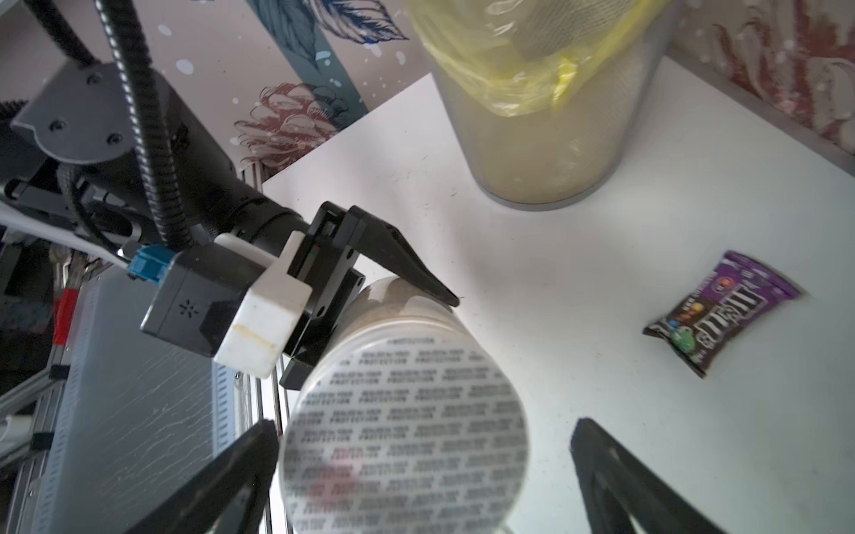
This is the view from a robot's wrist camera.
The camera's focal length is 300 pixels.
So if I just push forward from here, do I pass within 20 mm of the lid located at (x=402, y=440)? Yes or no?

yes

Find the depth of the lid located at (x=402, y=440). A rough figure will do.

98 mm

